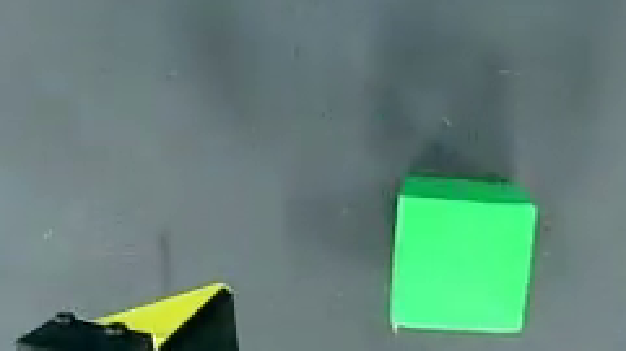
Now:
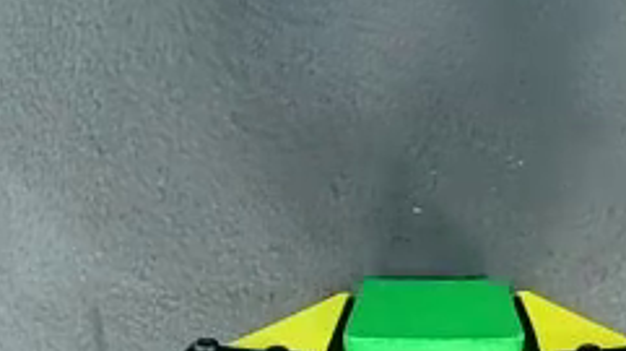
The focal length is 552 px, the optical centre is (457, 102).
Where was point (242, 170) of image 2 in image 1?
[304, 99]
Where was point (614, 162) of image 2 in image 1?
[604, 85]
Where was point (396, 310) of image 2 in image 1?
[436, 198]
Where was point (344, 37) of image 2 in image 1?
out of view
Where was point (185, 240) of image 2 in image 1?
[251, 163]
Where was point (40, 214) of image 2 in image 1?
[113, 153]
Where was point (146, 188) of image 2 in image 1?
[218, 120]
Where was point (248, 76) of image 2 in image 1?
[309, 23]
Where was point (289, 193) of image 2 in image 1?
[343, 116]
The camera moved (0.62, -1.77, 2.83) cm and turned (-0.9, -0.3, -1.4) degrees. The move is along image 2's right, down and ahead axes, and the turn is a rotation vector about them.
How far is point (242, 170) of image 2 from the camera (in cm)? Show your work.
In image 1: (304, 99)
Lens distortion: too large to triangulate
Depth by eye ≈ 10.6 cm
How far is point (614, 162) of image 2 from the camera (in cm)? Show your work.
In image 1: (604, 85)
Lens distortion: small
Without the rotation = (604, 85) rotated by (0.9, 0.3, 1.4) degrees = (608, 80)
Shift in y = 80 − 162 = -82 px
Pixels from centre = 80 − 102 = -22 px
Depth = (focal length × move down − pixels from centre × move ahead) ÷ shift = (552 × (-1.77) − (-22) × 2.83) ÷ (-82) = (-977.04 − (-62.26)) ÷ (-82) = -914.78 ÷ (-82) = 11.2 cm
